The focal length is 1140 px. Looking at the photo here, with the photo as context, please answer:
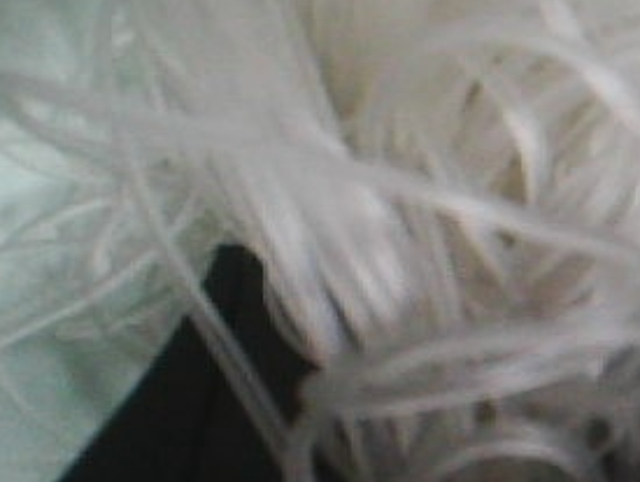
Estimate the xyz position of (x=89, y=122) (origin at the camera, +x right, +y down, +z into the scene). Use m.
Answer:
(-0.027, -0.014, 0.140)

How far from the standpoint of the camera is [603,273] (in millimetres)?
99

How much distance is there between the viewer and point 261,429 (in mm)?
90

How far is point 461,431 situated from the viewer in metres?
0.09

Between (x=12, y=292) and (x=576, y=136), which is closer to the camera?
(x=576, y=136)

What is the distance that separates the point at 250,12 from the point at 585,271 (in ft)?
0.12

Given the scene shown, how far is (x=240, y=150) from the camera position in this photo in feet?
0.33

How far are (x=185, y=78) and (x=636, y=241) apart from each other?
0.04 meters

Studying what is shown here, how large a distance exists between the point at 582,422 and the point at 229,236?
4.0cm

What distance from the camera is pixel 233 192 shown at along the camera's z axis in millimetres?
101

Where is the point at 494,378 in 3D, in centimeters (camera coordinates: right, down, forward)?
(1.4, 1.1, 9.3)

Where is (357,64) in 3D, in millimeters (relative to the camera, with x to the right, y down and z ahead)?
(3, -17, 107)

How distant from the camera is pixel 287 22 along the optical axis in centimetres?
10.3

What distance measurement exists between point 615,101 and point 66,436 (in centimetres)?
7.7

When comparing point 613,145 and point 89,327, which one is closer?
point 613,145

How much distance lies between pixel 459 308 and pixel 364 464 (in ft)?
0.05

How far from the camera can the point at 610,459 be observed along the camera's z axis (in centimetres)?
8.7

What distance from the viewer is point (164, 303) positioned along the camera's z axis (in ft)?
0.47

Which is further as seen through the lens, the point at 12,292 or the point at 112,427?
the point at 12,292

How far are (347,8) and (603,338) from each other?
39mm

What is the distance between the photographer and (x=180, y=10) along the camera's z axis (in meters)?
0.11
